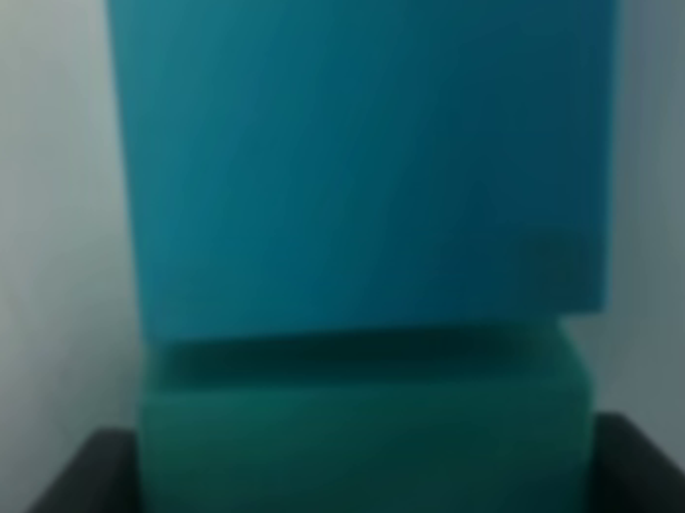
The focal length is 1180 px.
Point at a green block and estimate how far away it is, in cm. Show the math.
Pixel: (363, 504)
Edges: (141, 492), (584, 492)
Size in pixels = 584 - 141 = 443 px
Physical size ≈ 4.2 cm
Distance = focal length · physical size / size in pixels = 1180 · 4.2 / 443 = 11.2 cm
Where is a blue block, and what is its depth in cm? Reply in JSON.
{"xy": [363, 79], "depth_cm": 9.8}
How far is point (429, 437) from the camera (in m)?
0.111
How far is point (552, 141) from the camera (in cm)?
10.2
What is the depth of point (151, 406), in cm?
10.9
